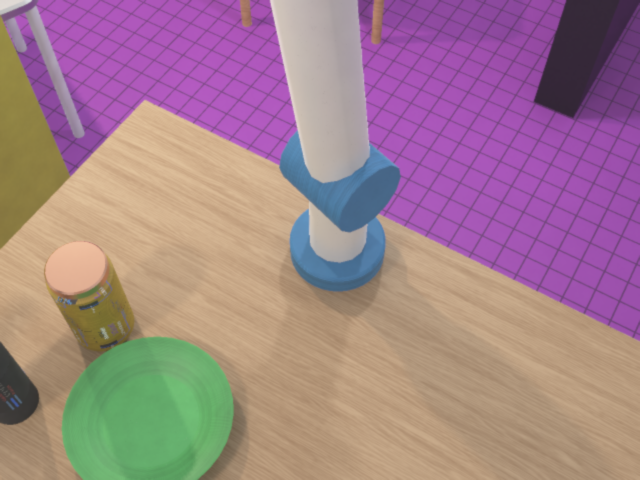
Please give distance of the plate at (148, 413) from the spot at (274, 152). No need to be exact.
1188 millimeters
Less than 400 millimeters from the camera: is that where the jar at (89, 295) is? (Y/N)
N
What's the distance to the spot at (413, 392) from the camera position? No need to be exact.
1015 millimeters
Identify the one closer to the camera: the plate at (148, 413) or the spot at (300, 199).
the plate at (148, 413)
How far is the spot at (469, 387) from where the picture was taken? No need to be exact.
1019 millimeters
camera to the spot at (164, 162) distance pls
No need to be exact.
1213 millimeters
Under 600 millimeters from the camera, the spot at (154, 269)? (Y/N)
N
